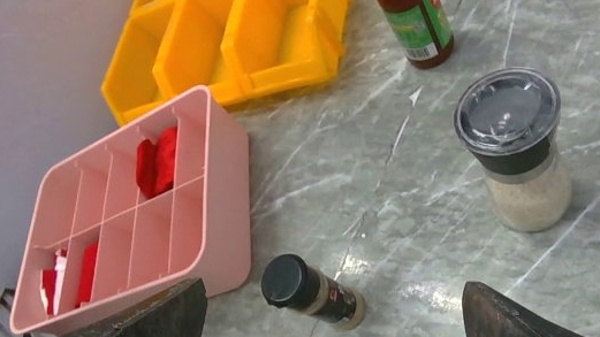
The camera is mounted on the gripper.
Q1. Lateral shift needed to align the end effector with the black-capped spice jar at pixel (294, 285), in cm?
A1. Left by 3.4 centimetres

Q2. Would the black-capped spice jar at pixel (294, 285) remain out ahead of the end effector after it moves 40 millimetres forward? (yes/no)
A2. Yes

